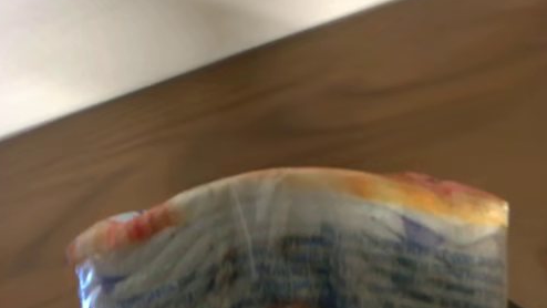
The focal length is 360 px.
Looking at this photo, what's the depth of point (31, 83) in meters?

approx. 0.272 m

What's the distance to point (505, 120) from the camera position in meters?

approx. 0.367 m

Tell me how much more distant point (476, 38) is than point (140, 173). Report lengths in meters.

approx. 0.077 m

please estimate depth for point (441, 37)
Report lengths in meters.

approx. 0.393 m

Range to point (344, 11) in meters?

approx. 0.381 m

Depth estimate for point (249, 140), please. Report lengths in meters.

approx. 0.337 m

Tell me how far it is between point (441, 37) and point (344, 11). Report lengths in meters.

approx. 0.115 m

